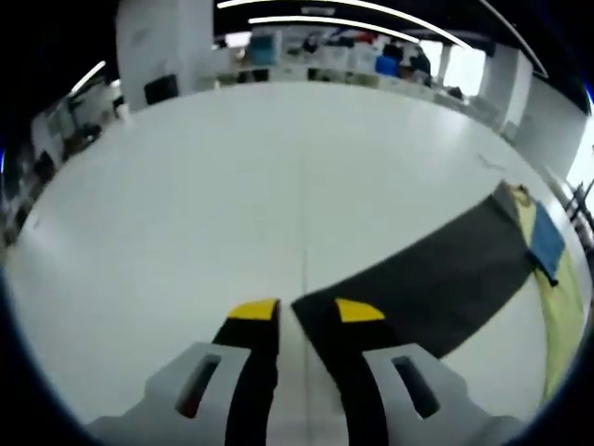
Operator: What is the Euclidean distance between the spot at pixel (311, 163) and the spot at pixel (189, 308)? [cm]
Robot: Approximately 19.6 cm.
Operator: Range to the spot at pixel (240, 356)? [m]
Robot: Roughly 0.060 m.
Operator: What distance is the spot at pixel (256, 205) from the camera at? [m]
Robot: Its depth is about 0.180 m.
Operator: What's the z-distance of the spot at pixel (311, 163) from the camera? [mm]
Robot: That's 230 mm.
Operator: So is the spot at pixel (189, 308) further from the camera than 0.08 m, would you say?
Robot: yes
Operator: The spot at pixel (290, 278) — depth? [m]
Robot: It's about 0.133 m away.
